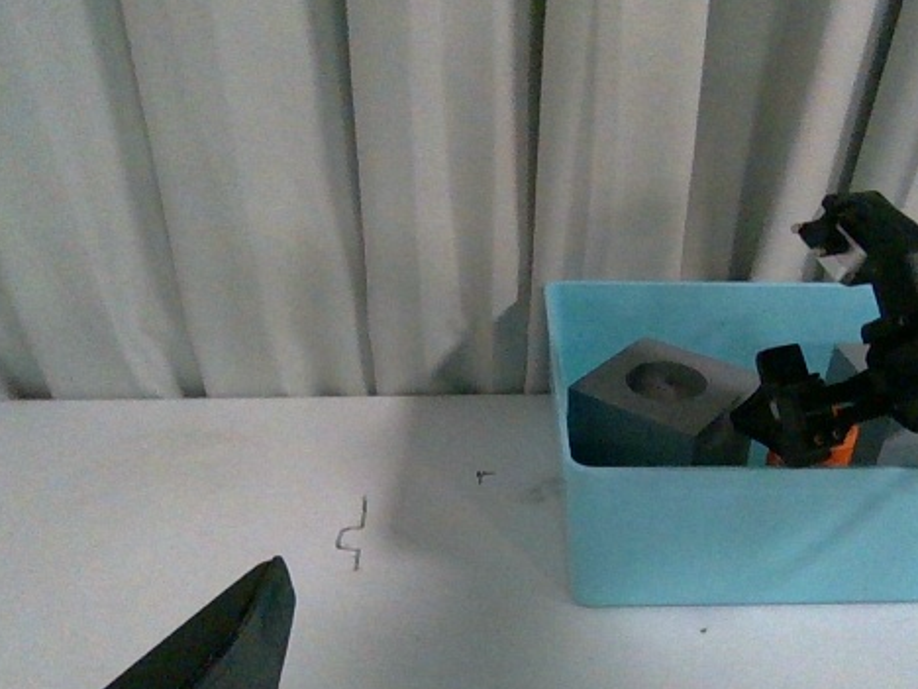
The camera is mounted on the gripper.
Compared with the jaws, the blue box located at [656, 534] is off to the right.
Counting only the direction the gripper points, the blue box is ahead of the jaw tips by 241 mm.
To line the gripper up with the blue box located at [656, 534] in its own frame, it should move 61 mm right and 192 mm down.
